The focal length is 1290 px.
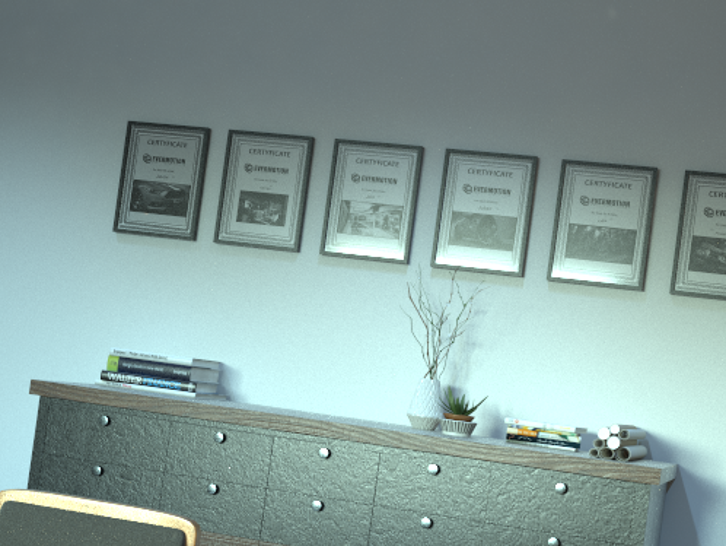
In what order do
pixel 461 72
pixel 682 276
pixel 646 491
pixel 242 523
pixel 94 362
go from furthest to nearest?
pixel 94 362 > pixel 461 72 > pixel 682 276 > pixel 242 523 > pixel 646 491

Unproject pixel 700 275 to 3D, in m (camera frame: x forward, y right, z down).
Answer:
(4.92, 1.30, 0.01)

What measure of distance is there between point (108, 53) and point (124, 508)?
12.8ft

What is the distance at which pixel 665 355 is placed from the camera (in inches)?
194

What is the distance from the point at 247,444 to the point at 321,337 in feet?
2.81

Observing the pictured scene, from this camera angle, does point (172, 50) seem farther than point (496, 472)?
Yes

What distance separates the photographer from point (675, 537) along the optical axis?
4841 mm

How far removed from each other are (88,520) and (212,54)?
12.1 ft

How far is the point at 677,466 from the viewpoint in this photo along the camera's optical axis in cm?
485

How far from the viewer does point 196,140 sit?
5640 millimetres

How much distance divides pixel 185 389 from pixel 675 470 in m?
1.95

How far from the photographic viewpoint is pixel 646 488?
419 cm

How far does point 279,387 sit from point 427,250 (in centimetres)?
85

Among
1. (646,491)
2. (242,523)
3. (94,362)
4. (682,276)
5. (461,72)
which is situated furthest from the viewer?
(94,362)

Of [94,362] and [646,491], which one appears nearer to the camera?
[646,491]

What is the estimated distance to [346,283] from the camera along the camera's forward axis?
5.38m

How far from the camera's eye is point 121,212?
571 cm

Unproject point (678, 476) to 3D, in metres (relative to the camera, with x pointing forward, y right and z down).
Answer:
(4.87, 1.22, 0.78)

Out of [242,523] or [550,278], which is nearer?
[242,523]

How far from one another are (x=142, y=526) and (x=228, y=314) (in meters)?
3.30

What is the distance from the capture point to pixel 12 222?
590 cm

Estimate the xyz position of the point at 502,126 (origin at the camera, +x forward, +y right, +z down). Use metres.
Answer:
(5.25, 0.57, -0.59)

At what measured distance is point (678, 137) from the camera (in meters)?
5.03
